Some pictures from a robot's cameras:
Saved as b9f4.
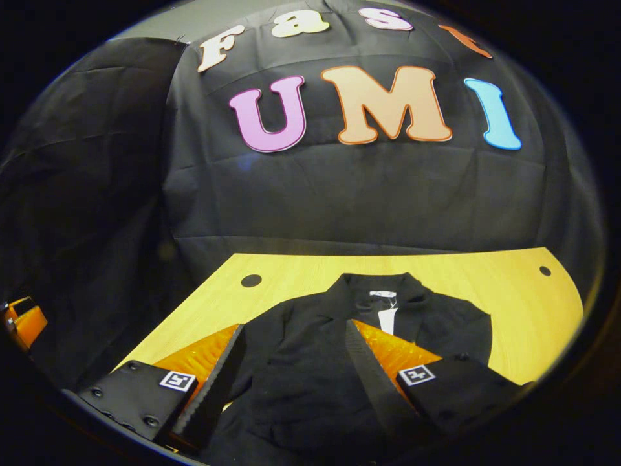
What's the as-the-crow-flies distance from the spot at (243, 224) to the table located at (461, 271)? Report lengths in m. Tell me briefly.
Around 0.807 metres.
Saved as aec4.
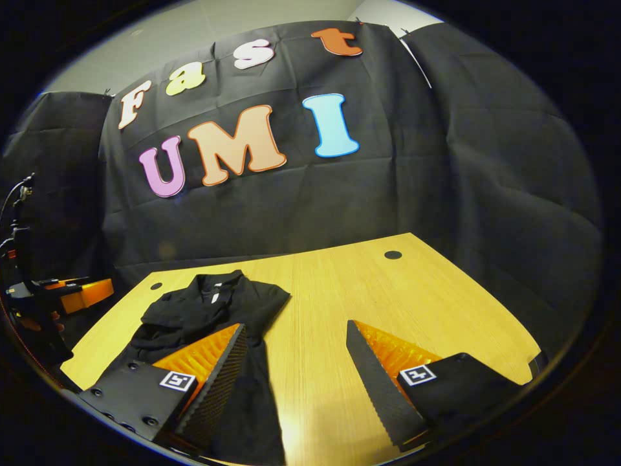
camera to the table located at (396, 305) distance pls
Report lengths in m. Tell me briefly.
It's about 0.383 metres away.
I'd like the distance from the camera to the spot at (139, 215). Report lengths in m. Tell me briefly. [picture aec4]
About 0.872 metres from the camera.
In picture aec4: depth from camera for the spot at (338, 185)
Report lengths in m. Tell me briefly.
The camera is 0.792 metres from the spot at (338, 185).
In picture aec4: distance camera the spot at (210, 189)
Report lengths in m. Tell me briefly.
0.831 metres from the camera.
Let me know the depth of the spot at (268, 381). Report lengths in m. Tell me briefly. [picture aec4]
Its depth is about 0.247 metres.
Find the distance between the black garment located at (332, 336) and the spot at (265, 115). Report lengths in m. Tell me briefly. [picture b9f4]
Looks like 0.768 metres.
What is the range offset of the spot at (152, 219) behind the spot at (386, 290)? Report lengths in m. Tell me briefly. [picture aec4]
Estimated 0.436 metres.
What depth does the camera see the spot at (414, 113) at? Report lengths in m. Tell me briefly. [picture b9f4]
That's 0.495 metres.
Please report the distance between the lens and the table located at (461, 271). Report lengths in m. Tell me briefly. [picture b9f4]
Maybe 0.442 metres.
